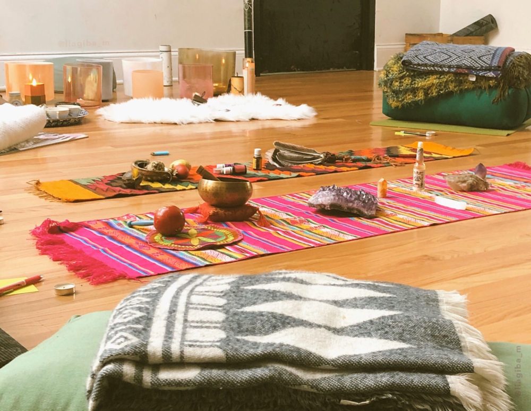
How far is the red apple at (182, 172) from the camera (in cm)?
260.7
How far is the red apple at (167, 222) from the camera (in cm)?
195.2
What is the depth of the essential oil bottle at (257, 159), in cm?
279.1
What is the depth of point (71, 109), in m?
3.967
